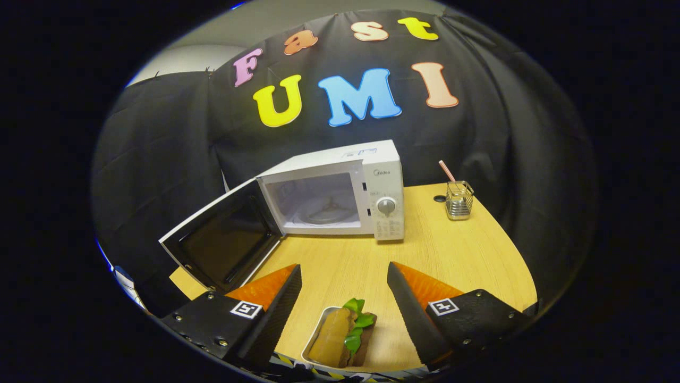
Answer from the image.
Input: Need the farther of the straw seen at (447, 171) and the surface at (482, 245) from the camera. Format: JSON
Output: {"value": "straw seen at (447, 171)"}
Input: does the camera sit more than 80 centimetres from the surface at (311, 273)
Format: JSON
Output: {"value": false}
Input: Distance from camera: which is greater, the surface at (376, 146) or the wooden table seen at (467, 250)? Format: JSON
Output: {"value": "surface at (376, 146)"}
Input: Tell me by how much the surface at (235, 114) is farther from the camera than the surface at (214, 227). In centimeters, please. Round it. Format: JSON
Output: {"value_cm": 52}
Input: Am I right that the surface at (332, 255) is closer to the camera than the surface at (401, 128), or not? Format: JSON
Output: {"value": true}
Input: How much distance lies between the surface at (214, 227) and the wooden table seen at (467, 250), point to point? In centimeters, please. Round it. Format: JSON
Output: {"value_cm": 60}
